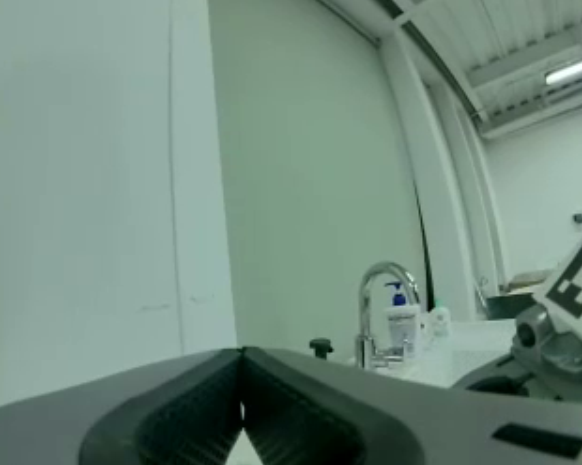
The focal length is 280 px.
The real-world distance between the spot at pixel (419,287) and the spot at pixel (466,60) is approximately 8.6 feet.
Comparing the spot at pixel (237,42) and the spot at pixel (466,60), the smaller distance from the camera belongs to the spot at pixel (237,42).
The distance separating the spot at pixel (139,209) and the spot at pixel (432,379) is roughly 2.6 feet.
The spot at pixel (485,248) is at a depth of 7.5 feet.
